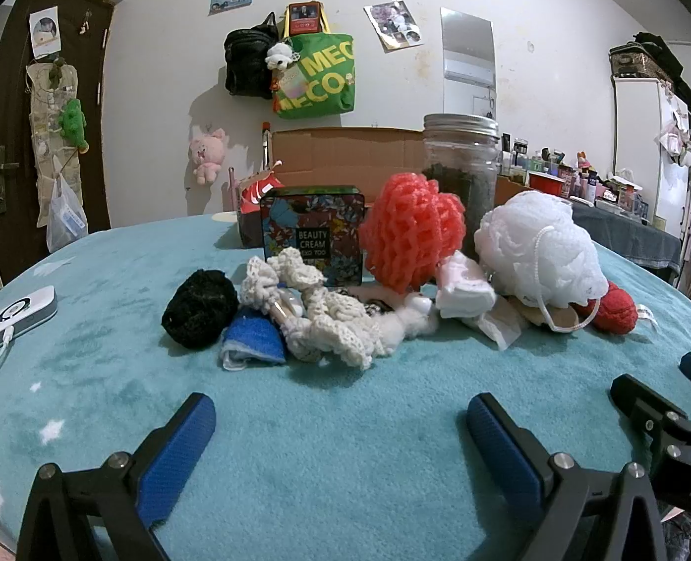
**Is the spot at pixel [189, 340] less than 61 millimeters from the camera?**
nope

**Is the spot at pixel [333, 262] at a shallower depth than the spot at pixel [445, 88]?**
yep

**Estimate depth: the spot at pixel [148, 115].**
1095 millimeters, roughly.

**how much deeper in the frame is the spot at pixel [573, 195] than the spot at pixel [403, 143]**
The spot at pixel [573, 195] is farther by 603 millimeters.

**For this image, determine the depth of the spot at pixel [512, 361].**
Estimated at 135 millimeters.

